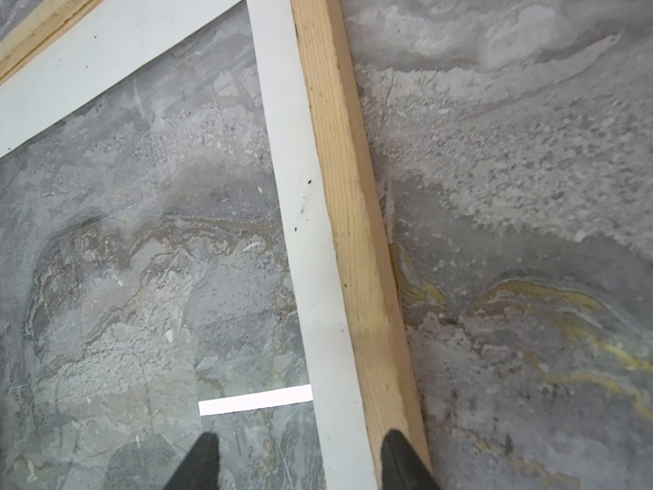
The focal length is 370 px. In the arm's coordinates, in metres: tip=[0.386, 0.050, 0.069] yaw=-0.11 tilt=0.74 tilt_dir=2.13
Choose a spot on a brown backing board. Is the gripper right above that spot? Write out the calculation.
Brown backing board: at (381, 342)
Where the gripper would land: (364, 392)
Offset right in the image ≈ 0.012 m
Offset up in the image ≈ 0.020 m
Image right, in the arm's axes = (cos(yaw), sin(yaw)) = (cos(-0.11), sin(-0.11)) = (0.994, -0.110)
Image up, in the arm's axes = (-sin(yaw), cos(yaw)) = (0.110, 0.994)
Move = offset right × image right + offset up × image up = 0.012 × (0.994, -0.110) + 0.020 × (0.110, 0.994) = (0.014, 0.019) m
New position = tip + move = (0.386, 0.050) + (0.014, 0.019) = (0.400, 0.069) m
Length of the move = √(0.014² + 0.019²) = 0.024 m
Lined up (within 0.02 m)? 0.024 ≥ 0.02, so no
